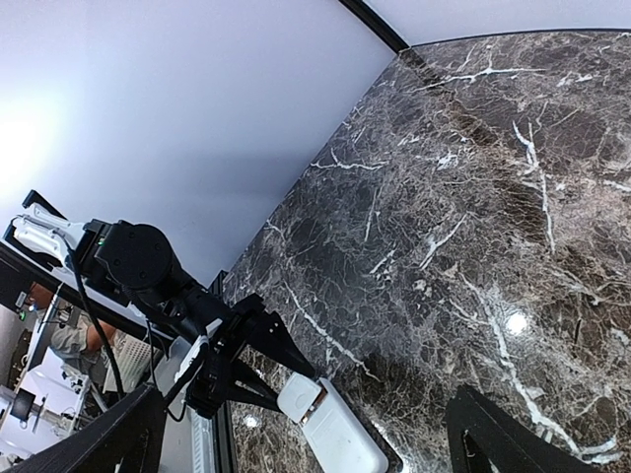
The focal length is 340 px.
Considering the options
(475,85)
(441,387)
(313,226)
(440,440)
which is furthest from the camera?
(313,226)

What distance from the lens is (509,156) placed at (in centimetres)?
29.2

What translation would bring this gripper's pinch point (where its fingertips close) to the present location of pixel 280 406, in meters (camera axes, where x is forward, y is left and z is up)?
(0.218, 0.026, -0.119)

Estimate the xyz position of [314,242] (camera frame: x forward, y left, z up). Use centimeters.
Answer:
(53.2, -1.2, -0.9)

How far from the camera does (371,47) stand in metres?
0.718

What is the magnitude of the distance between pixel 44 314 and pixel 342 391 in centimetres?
102.9

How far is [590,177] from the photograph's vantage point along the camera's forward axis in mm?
205

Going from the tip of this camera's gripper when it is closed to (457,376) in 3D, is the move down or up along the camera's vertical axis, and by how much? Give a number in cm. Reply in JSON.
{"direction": "down", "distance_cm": 5.5}

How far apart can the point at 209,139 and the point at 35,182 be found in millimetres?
461

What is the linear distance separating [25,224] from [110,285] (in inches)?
8.19

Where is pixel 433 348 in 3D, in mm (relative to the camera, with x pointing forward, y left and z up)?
(260, -107, -93)

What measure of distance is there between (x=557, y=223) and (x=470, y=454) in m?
0.220

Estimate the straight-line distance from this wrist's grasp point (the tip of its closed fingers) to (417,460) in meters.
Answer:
0.186

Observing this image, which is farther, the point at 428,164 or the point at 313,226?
the point at 313,226

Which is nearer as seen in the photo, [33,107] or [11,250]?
[33,107]

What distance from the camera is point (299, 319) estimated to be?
44.8cm

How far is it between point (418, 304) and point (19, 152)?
89.6cm

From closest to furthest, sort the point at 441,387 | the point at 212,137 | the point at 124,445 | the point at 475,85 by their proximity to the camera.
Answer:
the point at 124,445 → the point at 441,387 → the point at 475,85 → the point at 212,137

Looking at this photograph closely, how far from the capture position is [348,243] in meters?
0.451

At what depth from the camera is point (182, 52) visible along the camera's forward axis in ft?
2.064

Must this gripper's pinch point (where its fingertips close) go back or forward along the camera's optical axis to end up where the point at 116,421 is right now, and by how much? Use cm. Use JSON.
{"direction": "back", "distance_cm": 2.6}

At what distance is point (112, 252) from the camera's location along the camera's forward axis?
0.250 meters

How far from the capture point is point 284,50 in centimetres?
68.1

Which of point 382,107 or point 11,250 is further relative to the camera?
point 11,250

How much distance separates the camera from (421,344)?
0.894 feet

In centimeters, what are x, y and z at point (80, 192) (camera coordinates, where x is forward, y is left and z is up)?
(67.7, 53.7, 10.6)

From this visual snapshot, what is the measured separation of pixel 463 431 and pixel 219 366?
0.207 meters
